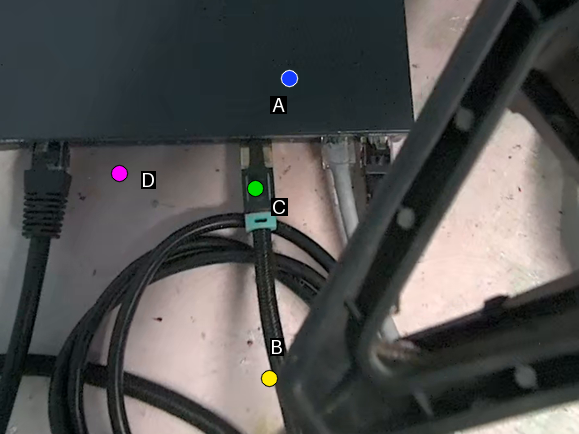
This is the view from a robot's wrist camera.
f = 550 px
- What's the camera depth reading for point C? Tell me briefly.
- Looks like 201 mm.
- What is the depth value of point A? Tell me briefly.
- Roughly 199 mm from the viewpoint.
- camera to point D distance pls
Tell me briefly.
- 218 mm.
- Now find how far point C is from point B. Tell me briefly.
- Around 65 mm.
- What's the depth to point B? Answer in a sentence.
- It's about 211 mm away.
